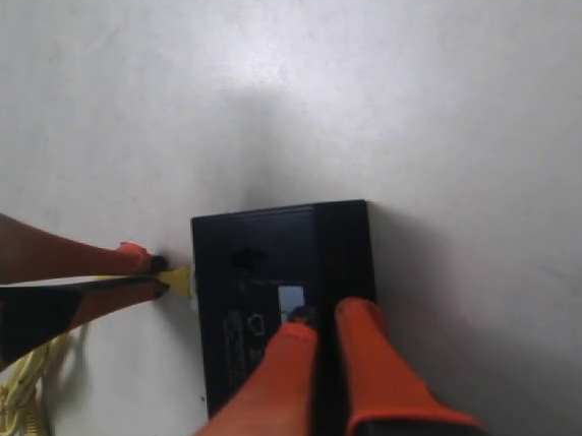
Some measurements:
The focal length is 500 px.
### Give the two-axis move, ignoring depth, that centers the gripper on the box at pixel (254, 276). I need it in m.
0.019 m to the left and 0.013 m up should do it.

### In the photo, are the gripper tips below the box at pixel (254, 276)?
Yes.

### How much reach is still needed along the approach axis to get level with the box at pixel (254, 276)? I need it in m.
About 0.012 m, forward only.

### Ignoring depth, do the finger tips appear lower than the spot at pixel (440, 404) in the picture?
No.

